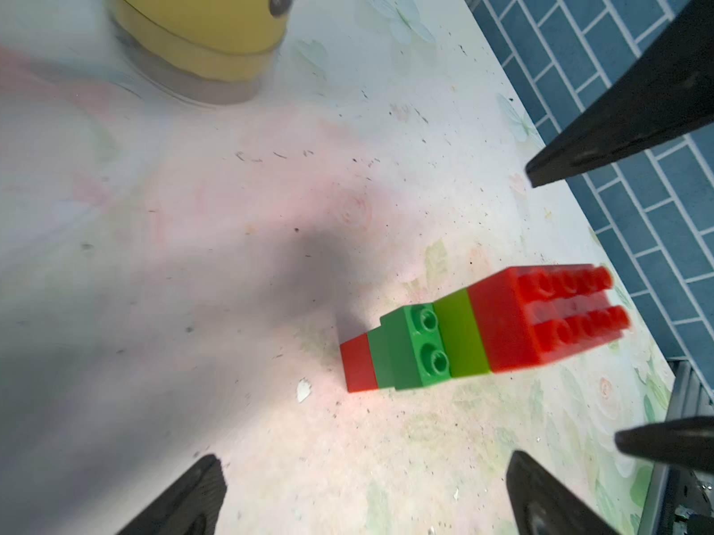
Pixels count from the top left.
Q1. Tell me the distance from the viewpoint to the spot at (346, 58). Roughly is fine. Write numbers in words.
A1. Thirty-one centimetres

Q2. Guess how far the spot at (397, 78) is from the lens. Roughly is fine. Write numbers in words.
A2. Thirty-five centimetres

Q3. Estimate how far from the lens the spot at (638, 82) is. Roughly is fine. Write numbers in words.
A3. Eight centimetres

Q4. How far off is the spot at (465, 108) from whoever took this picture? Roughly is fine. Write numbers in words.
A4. Forty-one centimetres

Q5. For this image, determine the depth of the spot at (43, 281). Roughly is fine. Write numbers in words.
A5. Fourteen centimetres

